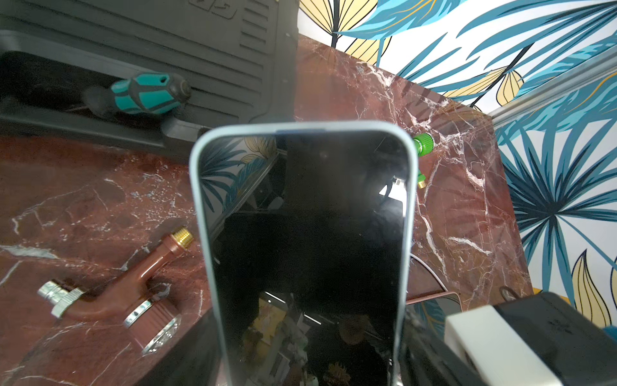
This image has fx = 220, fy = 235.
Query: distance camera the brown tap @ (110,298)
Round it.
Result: approx. 19 cm
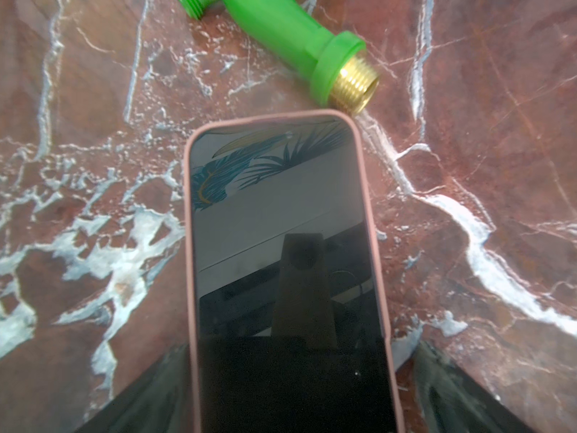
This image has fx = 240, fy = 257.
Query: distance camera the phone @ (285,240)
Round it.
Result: approx. 10 cm
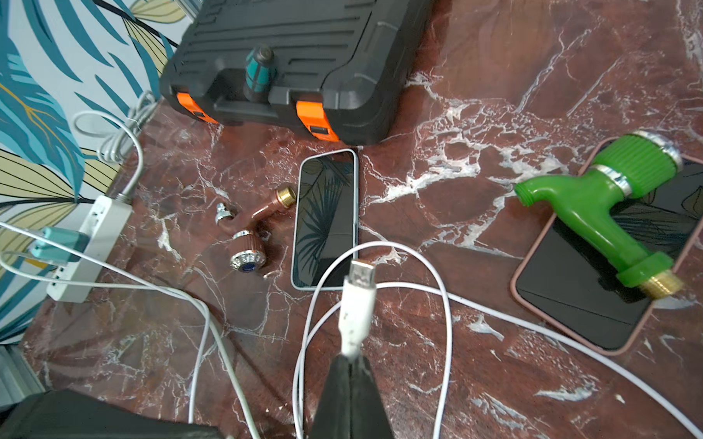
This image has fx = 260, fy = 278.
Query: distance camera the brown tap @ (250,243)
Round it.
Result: approx. 29 cm
